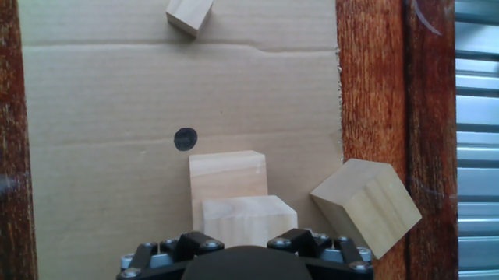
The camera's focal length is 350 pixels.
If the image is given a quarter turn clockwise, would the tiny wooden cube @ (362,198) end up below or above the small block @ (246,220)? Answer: below
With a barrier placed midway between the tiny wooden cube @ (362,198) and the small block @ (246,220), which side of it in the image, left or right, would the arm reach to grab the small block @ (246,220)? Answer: left
